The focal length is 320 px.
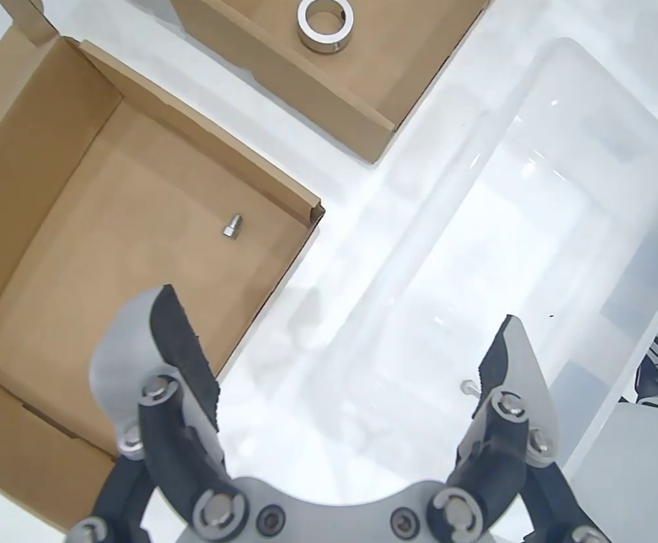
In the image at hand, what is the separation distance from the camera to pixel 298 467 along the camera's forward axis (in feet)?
0.960

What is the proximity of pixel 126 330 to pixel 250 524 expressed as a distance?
6.4cm

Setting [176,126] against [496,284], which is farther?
[496,284]

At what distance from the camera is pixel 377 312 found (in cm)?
30.1

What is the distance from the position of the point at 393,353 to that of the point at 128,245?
10.41 inches

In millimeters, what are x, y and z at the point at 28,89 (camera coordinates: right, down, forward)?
(-220, -134, 228)

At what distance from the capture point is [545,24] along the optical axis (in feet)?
1.052

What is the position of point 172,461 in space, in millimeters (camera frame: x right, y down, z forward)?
(-33, 40, 63)

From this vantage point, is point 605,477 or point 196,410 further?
point 605,477

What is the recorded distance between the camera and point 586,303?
317 millimetres

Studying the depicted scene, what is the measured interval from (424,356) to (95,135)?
367mm

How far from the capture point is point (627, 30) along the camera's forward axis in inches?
12.95

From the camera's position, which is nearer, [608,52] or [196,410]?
[196,410]

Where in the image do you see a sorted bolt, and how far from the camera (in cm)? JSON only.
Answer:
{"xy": [230, 227], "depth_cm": 28.4}

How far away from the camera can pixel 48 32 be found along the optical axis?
239 millimetres

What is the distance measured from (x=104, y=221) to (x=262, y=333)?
0.174 metres

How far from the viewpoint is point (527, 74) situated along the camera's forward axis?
0.805 feet

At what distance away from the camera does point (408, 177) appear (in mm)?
306
